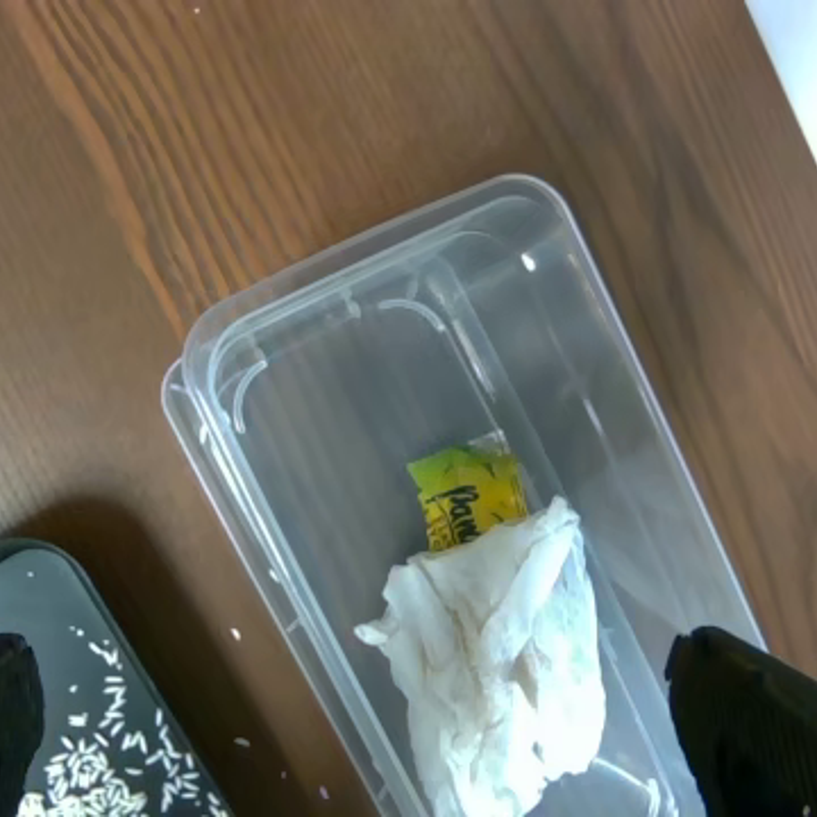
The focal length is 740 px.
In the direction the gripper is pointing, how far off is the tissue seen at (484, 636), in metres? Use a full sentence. The approach-axis offset between the TCP and the tissue seen at (484, 636) is 0.156 m.
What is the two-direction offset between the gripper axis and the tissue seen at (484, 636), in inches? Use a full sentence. To line the gripper up with the tissue seen at (484, 636) in its own frame, it should move 2.2 in to the right and 5.5 in down.
